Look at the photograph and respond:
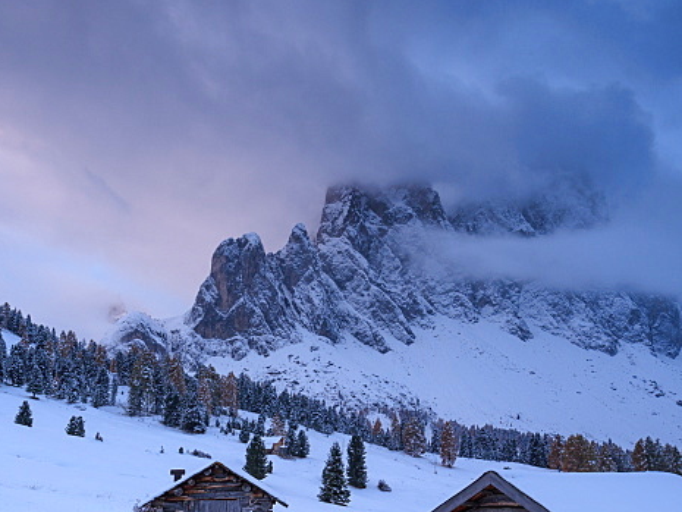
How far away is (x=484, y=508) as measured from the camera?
15148mm

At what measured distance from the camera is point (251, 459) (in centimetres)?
6482

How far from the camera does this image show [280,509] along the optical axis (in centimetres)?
5053

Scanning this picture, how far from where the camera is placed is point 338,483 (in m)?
62.9

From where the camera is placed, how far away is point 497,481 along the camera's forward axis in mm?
14574

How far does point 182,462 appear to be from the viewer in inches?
2576

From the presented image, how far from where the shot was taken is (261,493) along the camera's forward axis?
3087 cm

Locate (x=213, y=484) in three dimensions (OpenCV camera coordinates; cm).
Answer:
(-617, 1123, 3027)

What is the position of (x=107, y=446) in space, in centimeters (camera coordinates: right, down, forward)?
(-2454, 2048, 6481)

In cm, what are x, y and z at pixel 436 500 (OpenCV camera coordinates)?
(1065, 2912, 7701)

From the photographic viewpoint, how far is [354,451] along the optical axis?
78.4 m

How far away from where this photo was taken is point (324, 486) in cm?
6377
